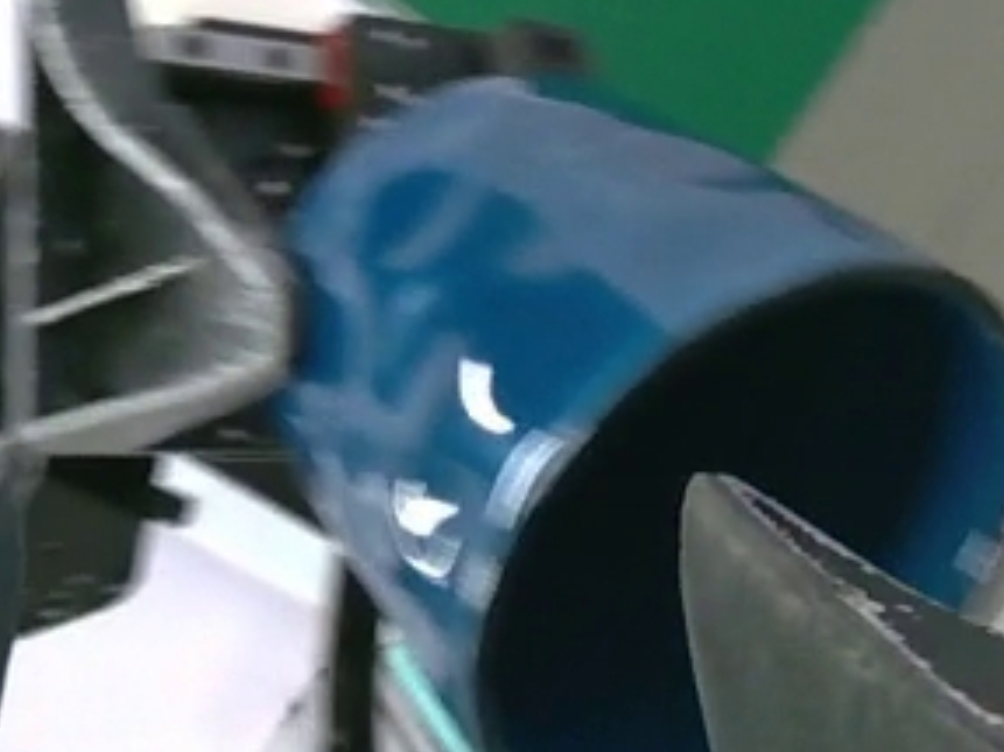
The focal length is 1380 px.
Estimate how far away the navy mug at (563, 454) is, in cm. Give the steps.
True span: about 8.0 cm
Endpoints: (359, 580), (902, 247)
Span in the image = sqrt((902 - 359)^2 + (580 - 247)^2) = 637 px
Depth = focal length * true span / span in the image = 1380 * 8.0 / 637 = 17.3 cm
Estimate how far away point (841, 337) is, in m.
0.19
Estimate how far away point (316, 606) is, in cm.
92.4
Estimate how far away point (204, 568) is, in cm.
90.1
